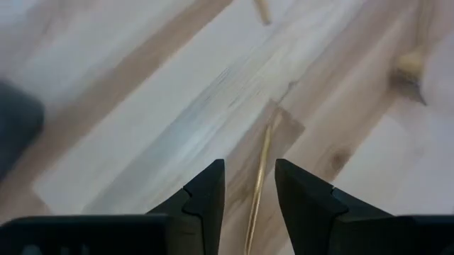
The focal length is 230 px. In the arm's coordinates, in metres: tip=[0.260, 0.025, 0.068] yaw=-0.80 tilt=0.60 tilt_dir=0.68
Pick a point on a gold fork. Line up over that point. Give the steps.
Gold fork: at (260, 166)
Where the gripper would land: (236, 177)
Gap right in the image ~ 0.020 m
Gap up in the image ~ 0.009 m
Image right, in the arm's axes = (cos(yaw), sin(yaw)) = (cos(-0.80), sin(-0.80)) = (0.697, -0.717)
Image up, in the arm's axes = (-sin(yaw), cos(yaw)) = (0.717, 0.697)
Move = gap right * image right + gap up * image up = 0.020 * (0.697, -0.717) + 0.009 * (0.717, 0.697) = (0.020, -0.008) m
Goal = tip + move = (0.260, 0.025) + (0.020, -0.008) = (0.280, 0.017) m
Length of the move = sqrt(0.020**2 + (-0.008)**2) = 0.022 m
Lined up already (within 0.02 m)? 0.022 >= 0.02, so no
